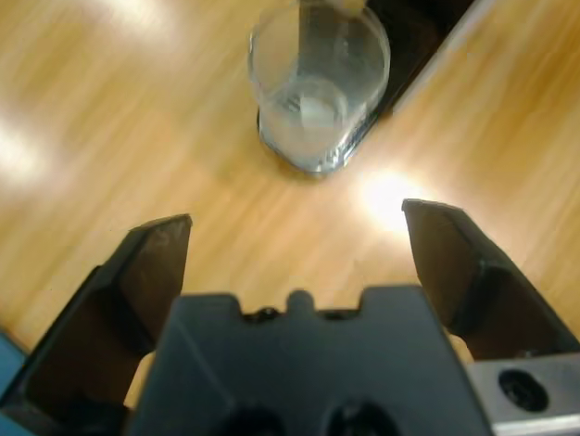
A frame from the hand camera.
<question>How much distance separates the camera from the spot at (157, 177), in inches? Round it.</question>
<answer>10 in, roughly.</answer>
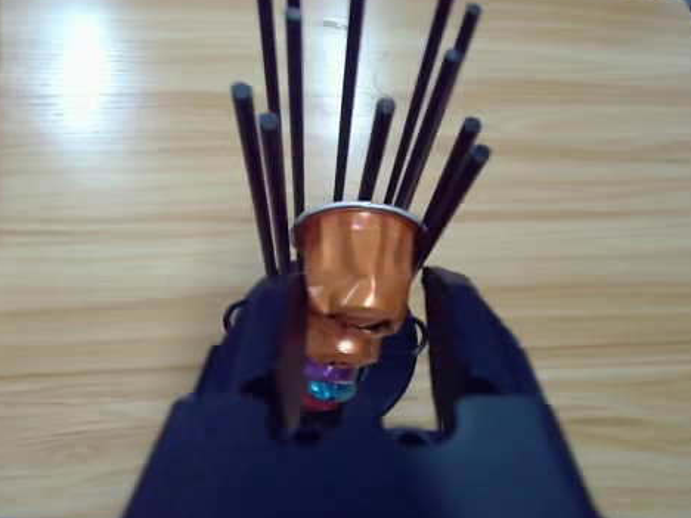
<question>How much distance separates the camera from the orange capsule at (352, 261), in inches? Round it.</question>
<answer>4 in, roughly.</answer>
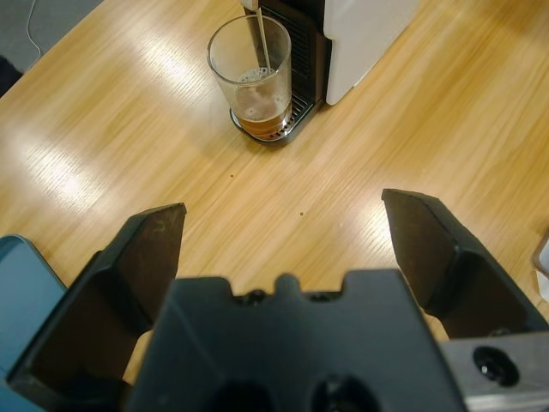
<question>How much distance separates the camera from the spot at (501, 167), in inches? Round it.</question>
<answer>11 in, roughly.</answer>
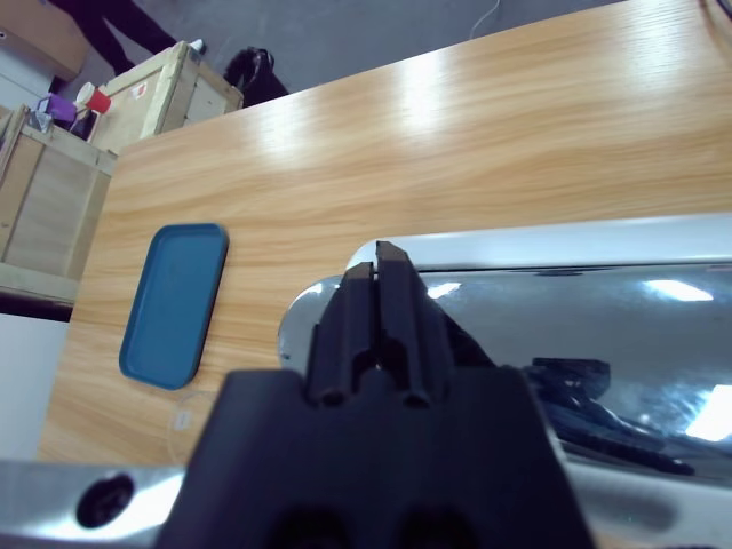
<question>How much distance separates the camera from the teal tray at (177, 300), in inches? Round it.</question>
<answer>19 in, roughly.</answer>
